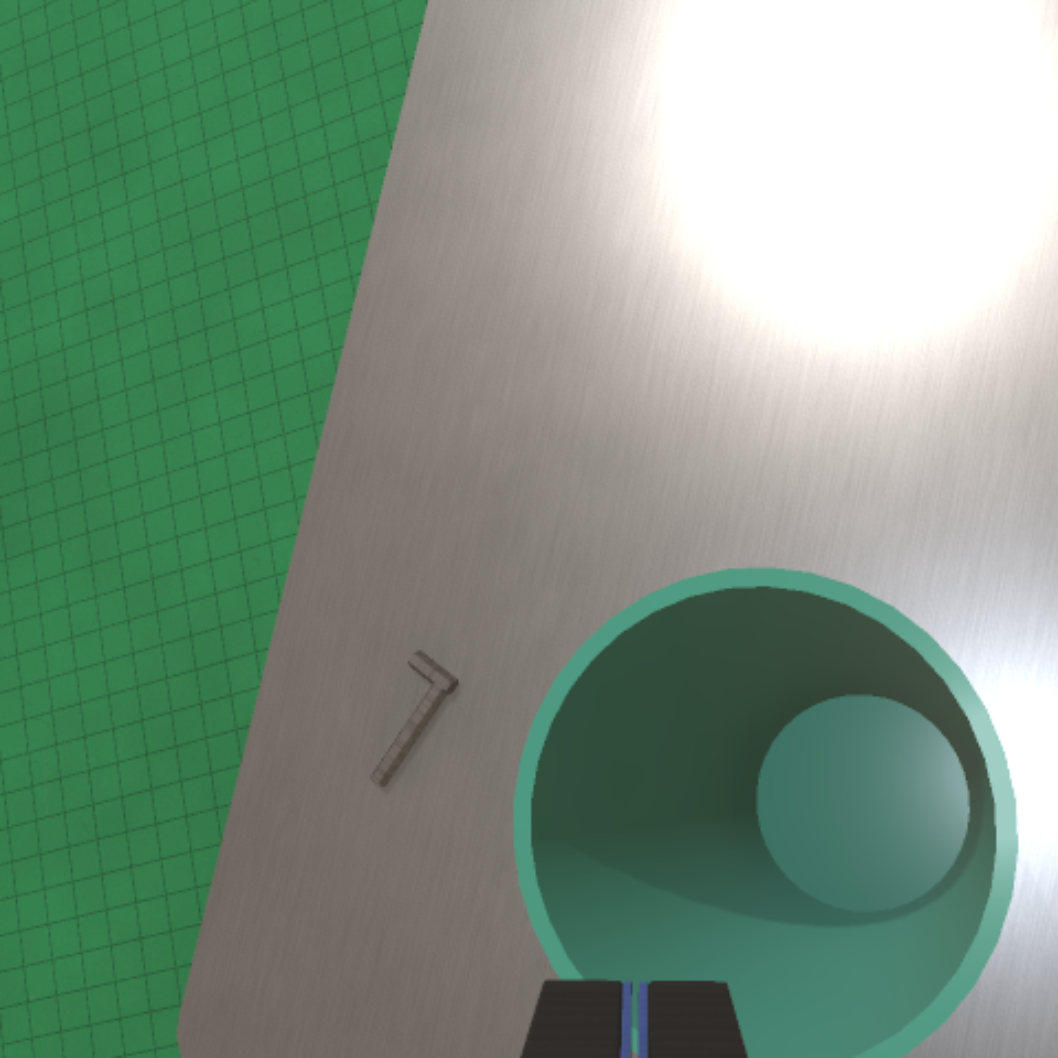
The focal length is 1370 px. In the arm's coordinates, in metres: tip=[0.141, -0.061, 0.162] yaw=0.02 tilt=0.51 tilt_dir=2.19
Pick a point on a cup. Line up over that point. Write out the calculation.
Cup: pixel (770, 812)
Going straight down, the gripper lands at: (804, 939)
Offset right in the image ≈ -0.015 m
Offset up in the image ≈ 0.024 m
Image right, in the arm's axes = (cos(yaw), sin(yaw)) = (cos(0.02), sin(0.02)) = (1.000, 0.020)
Image up, in the arm's axes = (-sin(yaw), cos(yaw)) = (-0.020, 1.000)
Move = offset right * image right + offset up * image up = -0.015 * (1.000, 0.020) + 0.024 * (-0.020, 1.000) = (-0.015, 0.024) m
New position = tip + move = (0.141, -0.061) + (-0.015, 0.024) = (0.126, -0.037) m
Length of the move = sqrt((-0.015)^2 + 0.024^2) = 0.028 m
Lined up already (within 0.02 m)? 0.028 >= 0.02, so no
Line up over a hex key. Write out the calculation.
Hex key: pixel (419, 715)
Going straight down, the gripper lands at: (804, 939)
Offset right in the image ≈ -0.104 m
Offset up in the image ≈ 0.046 m
Image right, in the arm's axes = (cos(yaw), sin(yaw)) = (cos(0.02), sin(0.02)) = (1.000, 0.020)
Image up, in the arm's axes = (-sin(yaw), cos(yaw)) = (-0.020, 1.000)
Move = offset right * image right + offset up * image up = -0.104 * (1.000, 0.020) + 0.046 * (-0.020, 1.000) = (-0.105, 0.044) m
New position = tip + move = (0.141, -0.061) + (-0.105, 0.044) = (0.036, -0.017) m
Length of the move = sqrt((-0.105)^2 + 0.044^2) = 0.114 m
Lined up already (within 0.02 m)? 0.114 >= 0.02, so no
